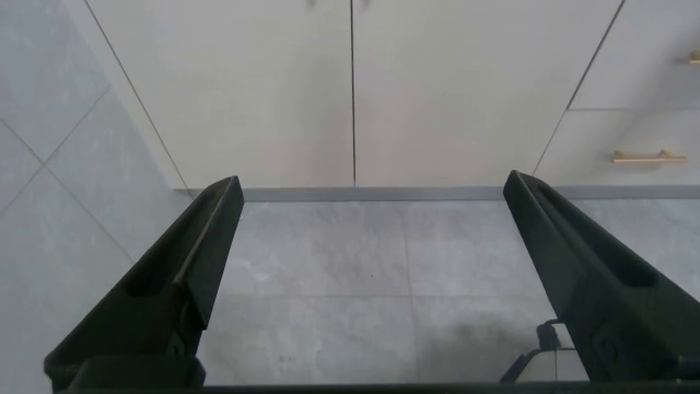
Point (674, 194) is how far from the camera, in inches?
about 38.3 in
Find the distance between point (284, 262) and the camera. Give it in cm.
about 89.5 cm
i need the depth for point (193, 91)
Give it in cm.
about 67.1 cm
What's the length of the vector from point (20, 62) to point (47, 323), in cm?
about 37.6 cm
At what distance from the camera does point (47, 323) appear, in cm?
about 52.5 cm
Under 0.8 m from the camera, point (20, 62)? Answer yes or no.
yes
